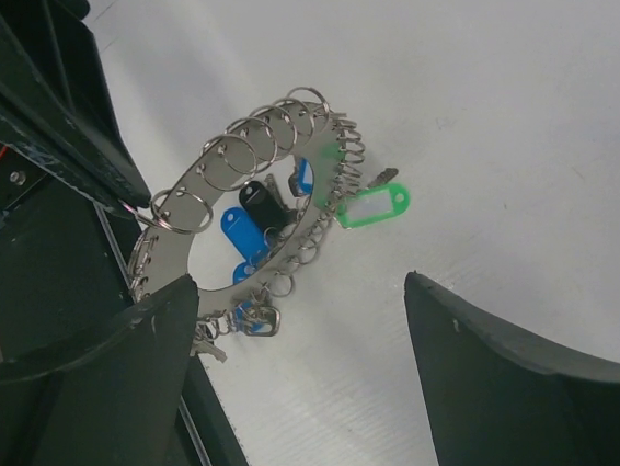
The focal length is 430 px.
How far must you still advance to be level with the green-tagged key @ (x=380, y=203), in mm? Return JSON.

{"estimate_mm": 114}

